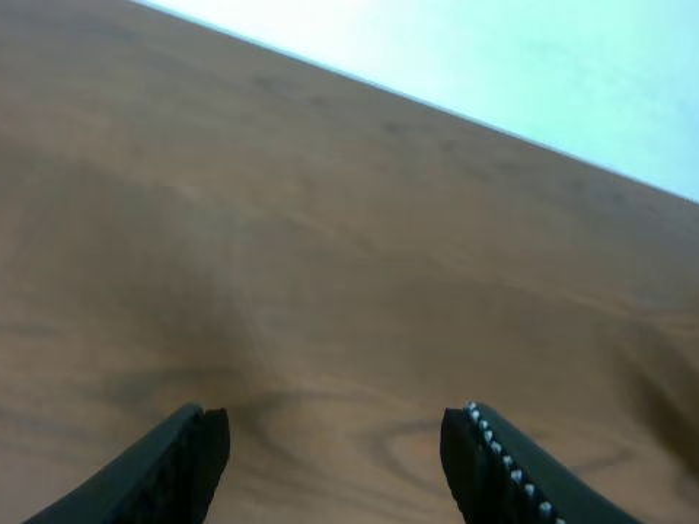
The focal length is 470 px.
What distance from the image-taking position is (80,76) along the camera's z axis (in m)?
0.547

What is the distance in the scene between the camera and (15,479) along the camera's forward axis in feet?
0.989

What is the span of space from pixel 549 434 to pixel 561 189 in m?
0.434

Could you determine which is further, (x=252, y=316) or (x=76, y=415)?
(x=252, y=316)

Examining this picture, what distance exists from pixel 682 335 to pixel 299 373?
1.773 feet

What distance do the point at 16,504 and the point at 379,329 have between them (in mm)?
315

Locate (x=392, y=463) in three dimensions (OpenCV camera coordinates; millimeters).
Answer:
(36, 169, 396)

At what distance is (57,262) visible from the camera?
0.399 m

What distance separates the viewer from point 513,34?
68.9 cm

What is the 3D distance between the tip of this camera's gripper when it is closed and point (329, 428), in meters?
0.319

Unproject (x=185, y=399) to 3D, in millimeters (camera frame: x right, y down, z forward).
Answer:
(-129, 108, 369)

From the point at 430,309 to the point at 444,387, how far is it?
0.293 feet

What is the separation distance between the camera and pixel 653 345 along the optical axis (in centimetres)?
60.7

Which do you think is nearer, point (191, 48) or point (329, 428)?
point (329, 428)

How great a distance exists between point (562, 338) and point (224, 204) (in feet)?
1.359

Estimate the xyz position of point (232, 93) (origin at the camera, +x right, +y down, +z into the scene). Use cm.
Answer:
(-15.6, -22.3, 62.3)

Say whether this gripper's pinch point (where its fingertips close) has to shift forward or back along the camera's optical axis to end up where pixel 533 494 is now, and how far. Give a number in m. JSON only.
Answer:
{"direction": "back", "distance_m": 0.030}

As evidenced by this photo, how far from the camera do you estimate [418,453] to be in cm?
40.9

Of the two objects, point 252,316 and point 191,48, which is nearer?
point 252,316

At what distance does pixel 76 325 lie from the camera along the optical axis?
37.3cm

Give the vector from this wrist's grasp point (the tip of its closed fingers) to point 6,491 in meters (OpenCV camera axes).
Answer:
(-0.218, 0.114, 0.201)

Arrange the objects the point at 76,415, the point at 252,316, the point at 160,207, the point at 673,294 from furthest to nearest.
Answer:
the point at 673,294
the point at 160,207
the point at 252,316
the point at 76,415

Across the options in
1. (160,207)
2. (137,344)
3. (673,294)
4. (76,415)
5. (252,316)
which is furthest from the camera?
(673,294)

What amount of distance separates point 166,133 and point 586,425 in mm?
556

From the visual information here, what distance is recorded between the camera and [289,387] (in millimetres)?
404

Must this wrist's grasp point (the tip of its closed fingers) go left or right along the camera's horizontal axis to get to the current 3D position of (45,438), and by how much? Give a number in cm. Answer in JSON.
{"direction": "left", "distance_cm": 20.8}

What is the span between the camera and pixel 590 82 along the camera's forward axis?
2.431 ft
